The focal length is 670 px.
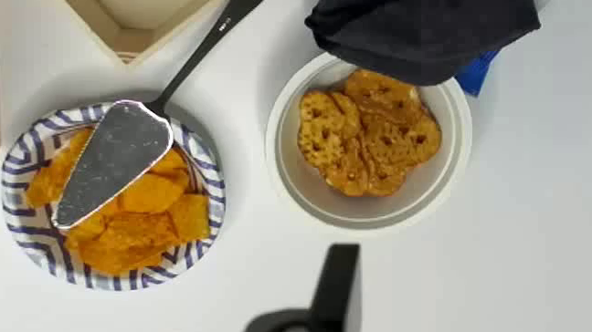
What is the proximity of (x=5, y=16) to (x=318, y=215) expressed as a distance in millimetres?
250

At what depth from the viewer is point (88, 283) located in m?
0.52

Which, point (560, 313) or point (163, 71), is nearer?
point (163, 71)

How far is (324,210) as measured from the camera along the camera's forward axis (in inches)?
20.36

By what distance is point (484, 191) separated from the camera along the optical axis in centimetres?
55.7

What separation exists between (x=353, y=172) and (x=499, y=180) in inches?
5.40

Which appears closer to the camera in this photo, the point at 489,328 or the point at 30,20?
the point at 30,20

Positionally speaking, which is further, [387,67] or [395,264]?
[395,264]

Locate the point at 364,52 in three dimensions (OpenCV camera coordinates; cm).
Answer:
(4.4, -7.2, 42.6)

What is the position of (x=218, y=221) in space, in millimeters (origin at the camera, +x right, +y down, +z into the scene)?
(-56, 42, 522)

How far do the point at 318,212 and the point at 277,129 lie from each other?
73mm

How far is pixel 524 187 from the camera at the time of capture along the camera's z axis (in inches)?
22.00

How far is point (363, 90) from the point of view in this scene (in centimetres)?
50.1

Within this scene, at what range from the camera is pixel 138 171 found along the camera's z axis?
491mm

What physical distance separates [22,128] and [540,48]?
1.300 ft

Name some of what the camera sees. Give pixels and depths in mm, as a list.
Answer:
- cake server (119,163): 493 mm

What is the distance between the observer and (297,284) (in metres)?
0.58

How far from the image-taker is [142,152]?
1.612 feet
